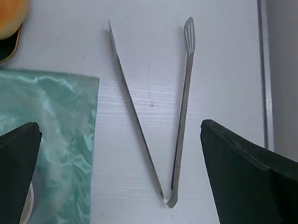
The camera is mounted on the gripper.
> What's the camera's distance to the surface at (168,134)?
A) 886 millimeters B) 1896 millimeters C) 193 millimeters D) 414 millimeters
D
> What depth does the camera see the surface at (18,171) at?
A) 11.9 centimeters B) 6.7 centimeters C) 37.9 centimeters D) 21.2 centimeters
A
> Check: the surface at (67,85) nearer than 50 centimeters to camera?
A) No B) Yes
B
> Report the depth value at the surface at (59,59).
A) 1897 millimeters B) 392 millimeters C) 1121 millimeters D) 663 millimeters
B
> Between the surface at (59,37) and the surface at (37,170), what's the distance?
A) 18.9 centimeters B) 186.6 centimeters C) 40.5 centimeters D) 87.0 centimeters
A
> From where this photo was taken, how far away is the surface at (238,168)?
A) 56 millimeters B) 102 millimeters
B
